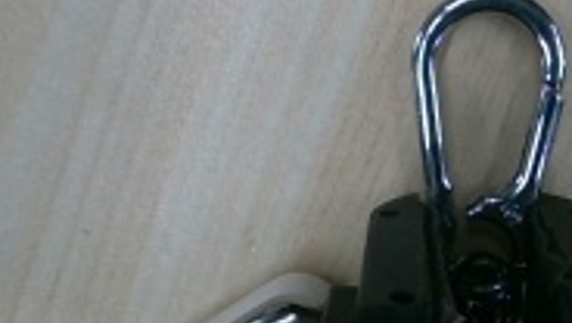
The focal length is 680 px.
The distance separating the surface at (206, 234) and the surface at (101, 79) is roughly 0.029 m.
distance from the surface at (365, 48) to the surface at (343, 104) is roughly 0.009 m
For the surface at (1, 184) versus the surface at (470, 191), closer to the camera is the surface at (470, 191).
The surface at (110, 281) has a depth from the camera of 0.119 m.
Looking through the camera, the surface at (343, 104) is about 0.104 m away.
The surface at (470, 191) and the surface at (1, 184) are 0.075 m apart.
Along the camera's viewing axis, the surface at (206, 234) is 0.113 m out.
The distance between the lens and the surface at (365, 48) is 0.101 m.
